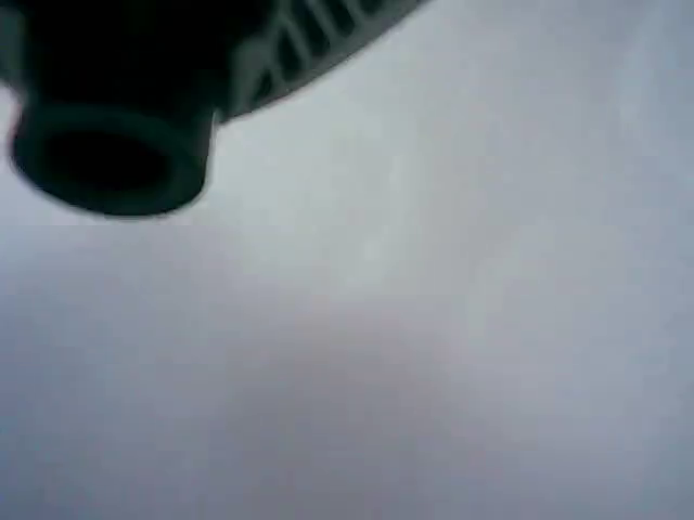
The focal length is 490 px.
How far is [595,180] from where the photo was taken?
16.6 centimetres

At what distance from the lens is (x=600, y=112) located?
16.0 cm

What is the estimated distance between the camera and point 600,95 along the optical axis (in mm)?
158

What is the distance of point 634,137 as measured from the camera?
16.2 centimetres

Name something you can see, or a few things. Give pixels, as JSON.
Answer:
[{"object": "black sleeve", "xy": [108, 163]}]

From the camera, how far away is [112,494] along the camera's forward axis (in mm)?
200
